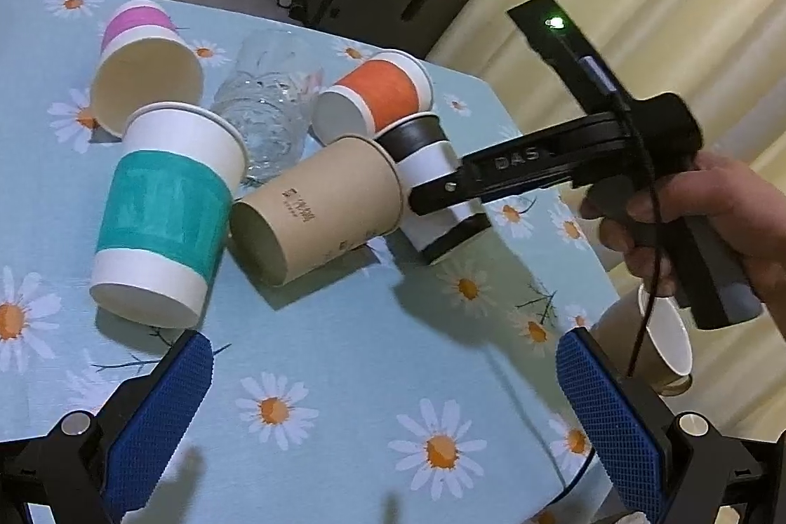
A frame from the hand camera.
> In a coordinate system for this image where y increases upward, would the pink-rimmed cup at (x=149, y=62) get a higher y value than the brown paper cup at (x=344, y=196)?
yes
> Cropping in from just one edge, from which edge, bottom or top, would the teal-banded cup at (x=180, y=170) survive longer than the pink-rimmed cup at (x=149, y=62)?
top
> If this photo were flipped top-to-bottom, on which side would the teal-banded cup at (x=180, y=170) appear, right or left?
left
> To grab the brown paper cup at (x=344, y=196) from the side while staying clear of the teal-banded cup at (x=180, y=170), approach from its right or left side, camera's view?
right
